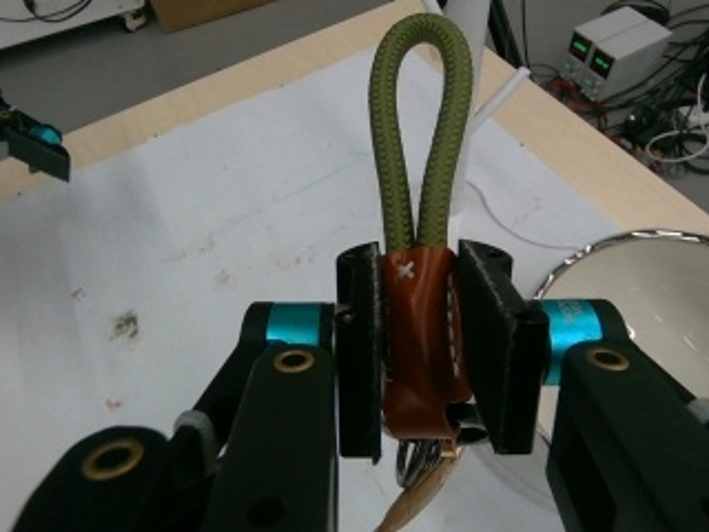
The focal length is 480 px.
closer to viewer pixel (67,118) vs pixel (659,191): pixel (659,191)
pixel (393,346) or pixel (185,162) farther away: pixel (185,162)
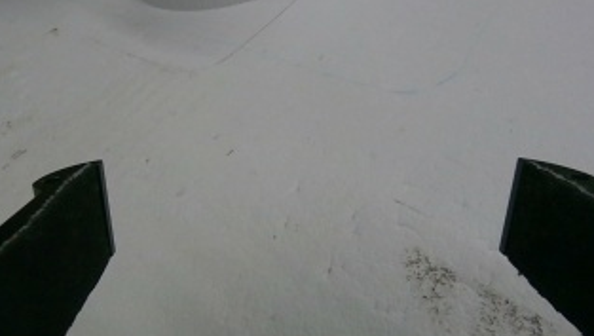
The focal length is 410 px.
closer to viewer pixel (162,234) vs pixel (526,88): pixel (162,234)
pixel (484,289) or pixel (589,74) farther away: pixel (589,74)
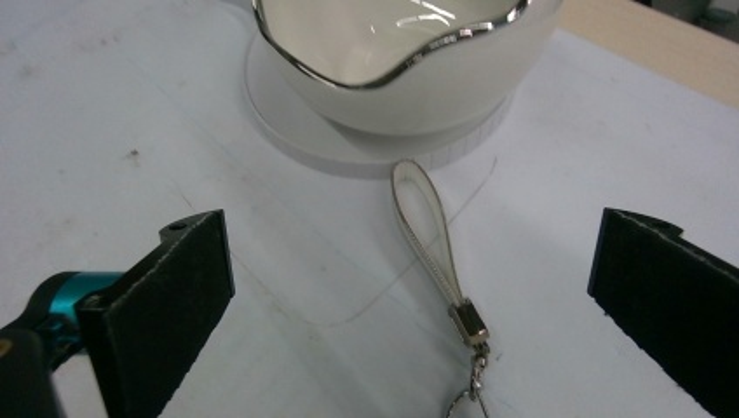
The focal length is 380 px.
closer to viewer pixel (227,89) vs pixel (447,134): pixel (447,134)
pixel (196,223) or pixel (42,241) farther away: pixel (42,241)
